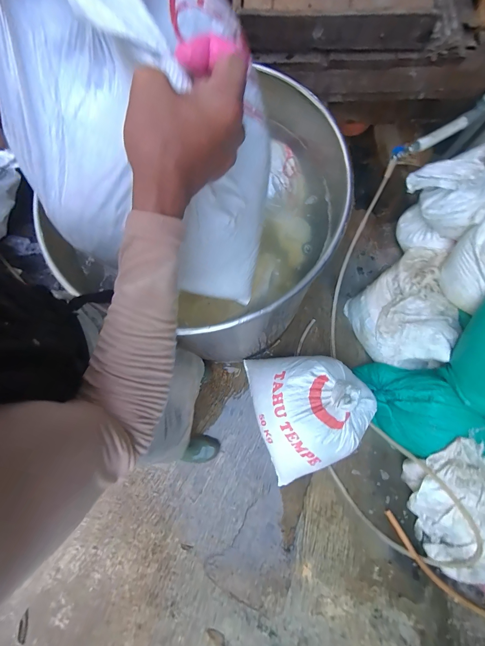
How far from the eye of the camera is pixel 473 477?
39.65 inches

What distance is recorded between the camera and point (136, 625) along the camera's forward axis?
1.16 m

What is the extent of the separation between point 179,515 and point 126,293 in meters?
1.29

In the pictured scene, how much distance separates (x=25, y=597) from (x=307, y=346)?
5.101 feet

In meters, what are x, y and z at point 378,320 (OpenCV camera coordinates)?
(0.586, -0.010, 1.264)

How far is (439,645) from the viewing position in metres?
1.09

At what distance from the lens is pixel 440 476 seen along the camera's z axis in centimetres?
105.6

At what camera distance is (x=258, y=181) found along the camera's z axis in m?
0.39

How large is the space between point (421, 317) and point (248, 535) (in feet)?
3.70

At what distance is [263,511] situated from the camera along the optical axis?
4.052 ft

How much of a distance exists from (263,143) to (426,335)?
3.521 ft

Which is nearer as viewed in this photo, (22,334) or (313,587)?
(22,334)

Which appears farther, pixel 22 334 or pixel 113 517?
pixel 113 517

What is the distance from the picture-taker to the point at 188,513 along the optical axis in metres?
1.23

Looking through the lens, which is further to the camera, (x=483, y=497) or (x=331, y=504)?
(x=331, y=504)

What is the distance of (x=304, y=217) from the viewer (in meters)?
0.89

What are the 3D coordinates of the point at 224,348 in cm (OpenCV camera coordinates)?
(-7.3, 10.5, 121.1)

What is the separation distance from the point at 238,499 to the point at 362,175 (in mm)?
1658

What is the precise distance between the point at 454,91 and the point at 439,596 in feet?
5.66

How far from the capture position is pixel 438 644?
1.09 m

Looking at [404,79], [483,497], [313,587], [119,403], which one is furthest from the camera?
[313,587]

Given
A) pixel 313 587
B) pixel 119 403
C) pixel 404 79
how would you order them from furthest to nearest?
1. pixel 313 587
2. pixel 404 79
3. pixel 119 403

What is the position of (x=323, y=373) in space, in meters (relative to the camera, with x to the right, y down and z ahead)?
(0.318, 0.199, 1.152)
